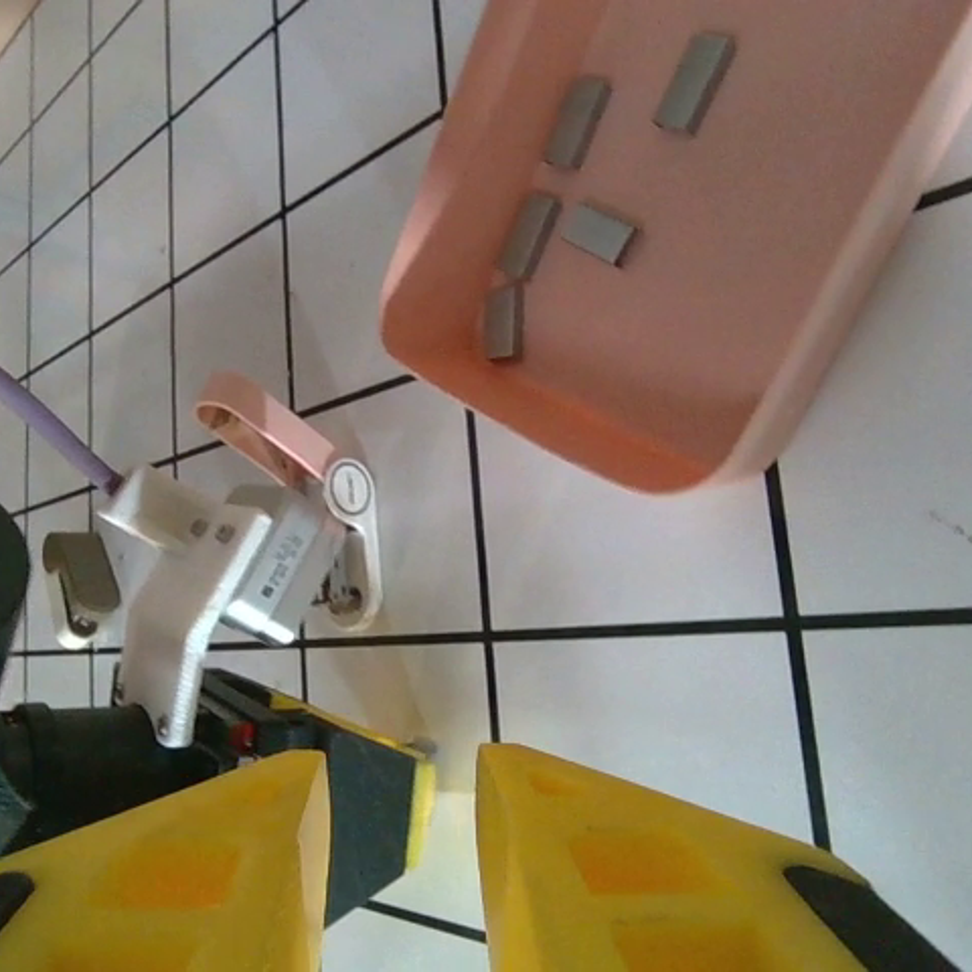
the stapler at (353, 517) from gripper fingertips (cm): 21.7
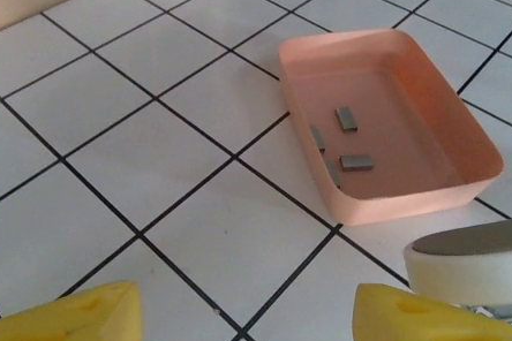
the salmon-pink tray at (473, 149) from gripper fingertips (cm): 31.3
